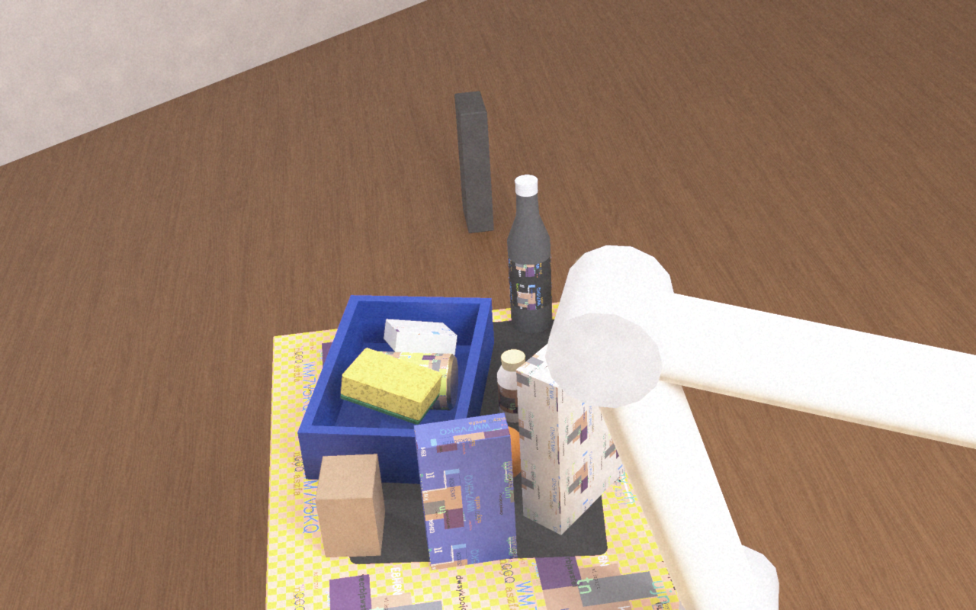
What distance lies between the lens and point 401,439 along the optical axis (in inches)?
55.04

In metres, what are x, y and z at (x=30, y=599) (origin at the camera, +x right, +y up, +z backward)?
(-0.987, -0.635, -2.535)

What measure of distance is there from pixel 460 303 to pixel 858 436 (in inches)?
61.21

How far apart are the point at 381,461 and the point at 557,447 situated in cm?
25.1

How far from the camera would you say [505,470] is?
1250 mm

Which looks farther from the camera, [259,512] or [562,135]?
[562,135]

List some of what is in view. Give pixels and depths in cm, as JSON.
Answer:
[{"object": "sponge", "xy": [391, 386], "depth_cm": 143.4}]

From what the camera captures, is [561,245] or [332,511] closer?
[332,511]

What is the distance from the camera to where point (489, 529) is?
1.29 meters

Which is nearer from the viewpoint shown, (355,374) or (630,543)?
(630,543)

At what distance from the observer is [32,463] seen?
2910 millimetres

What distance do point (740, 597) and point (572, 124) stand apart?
11.314ft

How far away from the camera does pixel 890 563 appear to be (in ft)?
8.17

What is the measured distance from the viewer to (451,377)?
1.51 m

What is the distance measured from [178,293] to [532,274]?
214.5 cm

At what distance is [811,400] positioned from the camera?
2.935 ft

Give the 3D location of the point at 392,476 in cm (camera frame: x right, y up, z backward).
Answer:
(-11.7, -20.9, -143.3)

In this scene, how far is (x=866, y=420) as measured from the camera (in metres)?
0.90
